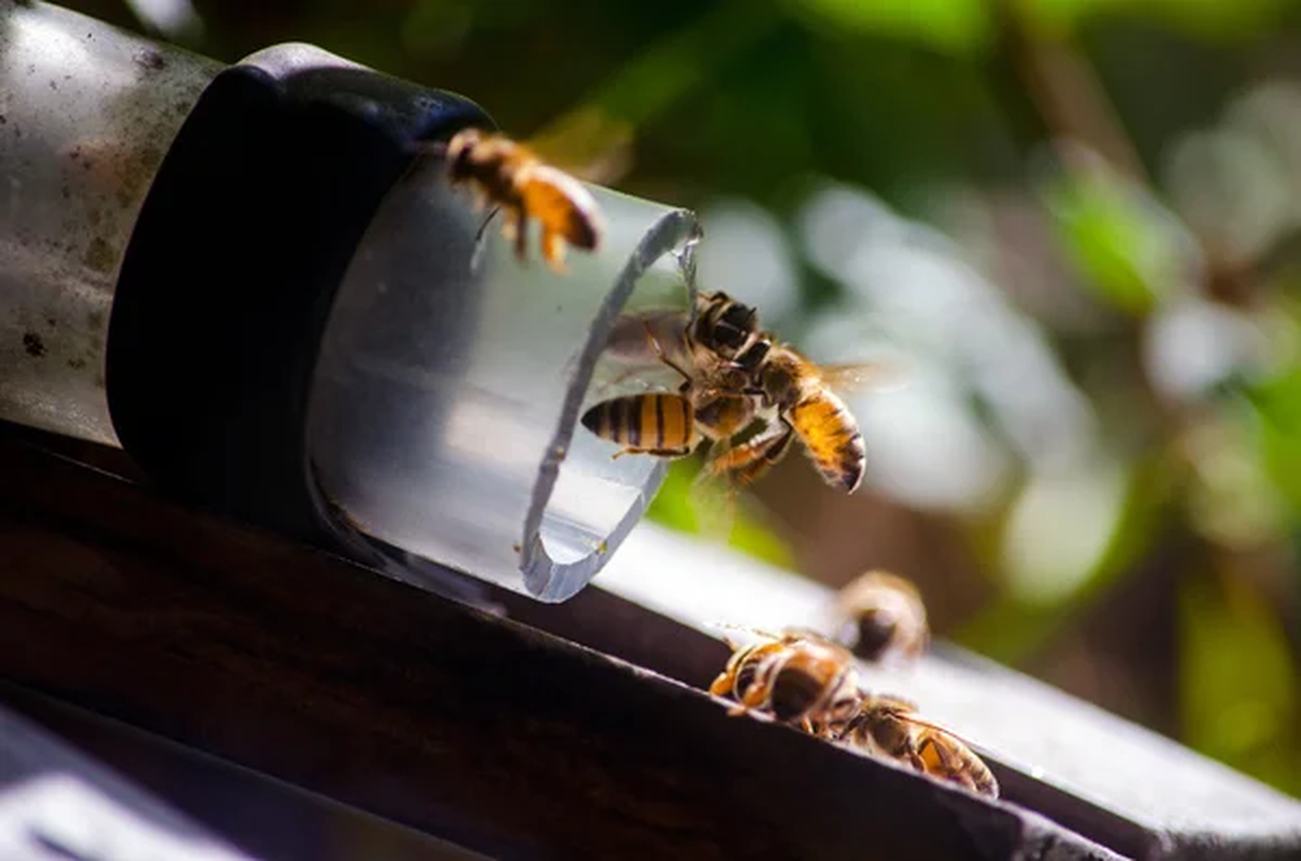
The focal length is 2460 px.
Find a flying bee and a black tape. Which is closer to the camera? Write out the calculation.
Flying bee: at (801, 415), depth ≈ 17.0 cm
Black tape: at (254, 276), depth ≈ 12.4 cm
Compare the depths: 12.4 < 17.0
Closer: black tape
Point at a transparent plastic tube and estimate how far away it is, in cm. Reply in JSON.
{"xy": [488, 389], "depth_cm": 12.7}
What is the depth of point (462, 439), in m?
0.13
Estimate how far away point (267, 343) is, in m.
0.12
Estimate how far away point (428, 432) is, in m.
0.13
